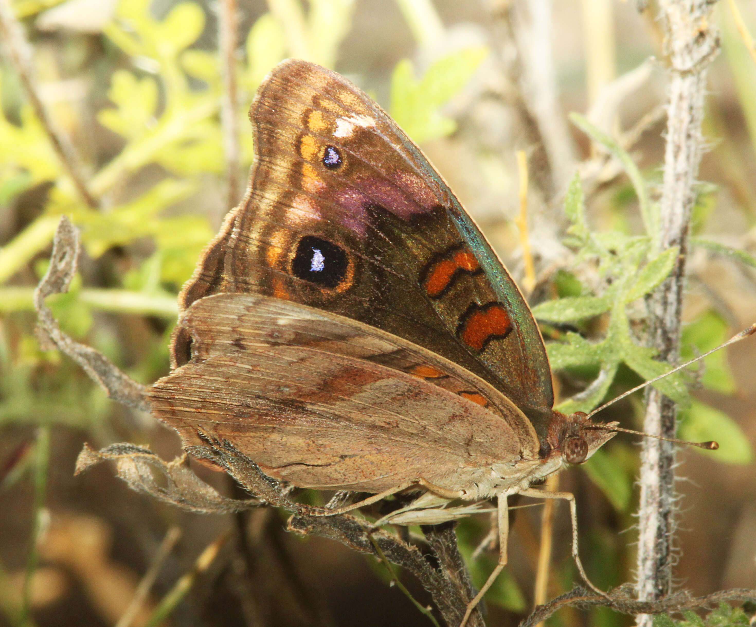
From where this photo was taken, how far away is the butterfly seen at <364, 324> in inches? 2 inches.
